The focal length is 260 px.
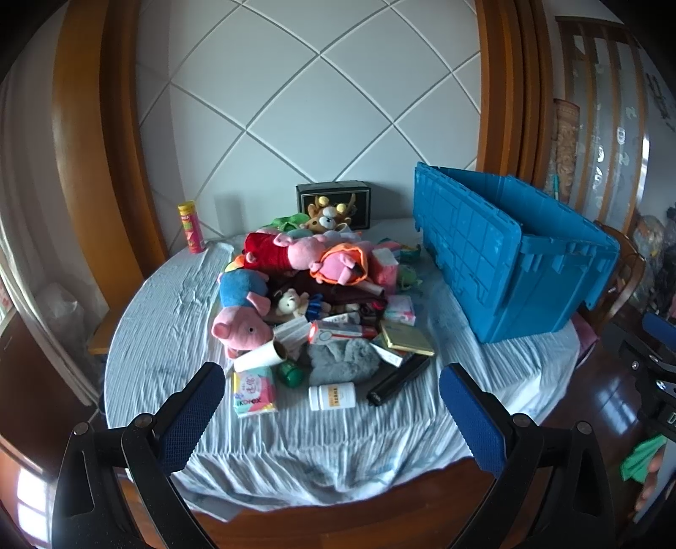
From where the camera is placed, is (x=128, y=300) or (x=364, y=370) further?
(x=128, y=300)

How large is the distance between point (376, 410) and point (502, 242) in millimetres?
361

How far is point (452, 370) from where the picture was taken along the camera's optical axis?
99mm

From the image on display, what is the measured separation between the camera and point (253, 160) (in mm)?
894

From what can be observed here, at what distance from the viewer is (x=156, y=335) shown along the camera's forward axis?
1.842 ft

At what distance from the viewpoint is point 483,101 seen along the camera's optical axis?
0.807m

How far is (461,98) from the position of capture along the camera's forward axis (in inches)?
33.68

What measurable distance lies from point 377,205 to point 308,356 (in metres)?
0.828

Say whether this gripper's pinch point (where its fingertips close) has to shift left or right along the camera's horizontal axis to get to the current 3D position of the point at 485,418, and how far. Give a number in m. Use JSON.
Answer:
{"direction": "right", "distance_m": 0.051}

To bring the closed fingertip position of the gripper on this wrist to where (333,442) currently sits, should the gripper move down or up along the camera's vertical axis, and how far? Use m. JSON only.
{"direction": "down", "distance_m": 0.218}

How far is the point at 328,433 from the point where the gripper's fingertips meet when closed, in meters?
0.332

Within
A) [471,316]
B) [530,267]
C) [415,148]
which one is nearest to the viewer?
[530,267]

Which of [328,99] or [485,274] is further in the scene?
[328,99]

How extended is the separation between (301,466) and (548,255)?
0.601 meters

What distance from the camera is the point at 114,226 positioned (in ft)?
2.403

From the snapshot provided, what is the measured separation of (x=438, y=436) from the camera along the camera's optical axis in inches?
17.53

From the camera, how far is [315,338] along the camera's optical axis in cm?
46.6

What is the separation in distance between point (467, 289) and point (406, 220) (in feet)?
2.249

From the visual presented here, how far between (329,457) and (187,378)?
1.083ft

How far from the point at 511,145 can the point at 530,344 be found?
940 mm

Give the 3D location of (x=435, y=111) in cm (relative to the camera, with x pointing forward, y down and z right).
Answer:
(88.7, -77.1, 44.4)

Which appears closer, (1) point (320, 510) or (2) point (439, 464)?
(2) point (439, 464)

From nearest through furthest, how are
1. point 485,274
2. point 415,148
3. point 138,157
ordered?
point 485,274, point 138,157, point 415,148

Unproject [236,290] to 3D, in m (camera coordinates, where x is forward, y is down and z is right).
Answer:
(0.506, 0.006, -0.198)

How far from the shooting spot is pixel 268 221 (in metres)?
1.054

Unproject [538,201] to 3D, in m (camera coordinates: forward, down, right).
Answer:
(0.618, -0.279, 0.662)

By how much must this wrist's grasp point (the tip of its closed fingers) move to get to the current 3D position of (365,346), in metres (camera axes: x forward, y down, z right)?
(0.336, 0.072, 0.057)
